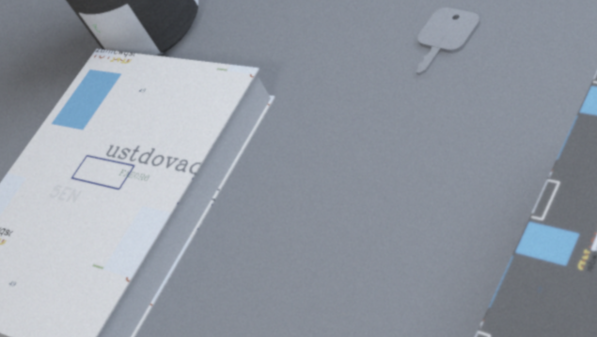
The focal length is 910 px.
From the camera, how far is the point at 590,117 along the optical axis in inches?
12.40

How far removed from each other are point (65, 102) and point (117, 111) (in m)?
0.04

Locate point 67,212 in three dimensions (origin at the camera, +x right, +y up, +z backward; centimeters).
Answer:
(-12.2, -2.3, -48.0)

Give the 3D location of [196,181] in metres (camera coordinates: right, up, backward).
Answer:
(-0.052, -0.007, -0.468)

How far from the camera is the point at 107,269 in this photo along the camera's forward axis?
0.44 m

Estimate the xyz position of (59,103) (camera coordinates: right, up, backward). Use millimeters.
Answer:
(-142, 39, -541)

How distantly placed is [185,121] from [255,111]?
39 mm

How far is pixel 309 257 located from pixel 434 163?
7.6cm

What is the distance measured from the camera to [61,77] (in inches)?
23.59

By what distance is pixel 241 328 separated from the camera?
0.42 meters

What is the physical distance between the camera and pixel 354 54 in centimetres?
51.0

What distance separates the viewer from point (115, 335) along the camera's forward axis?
0.43 metres

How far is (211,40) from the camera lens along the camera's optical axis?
56.5cm

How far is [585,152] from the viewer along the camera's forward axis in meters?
0.31

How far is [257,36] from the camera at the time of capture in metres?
0.55
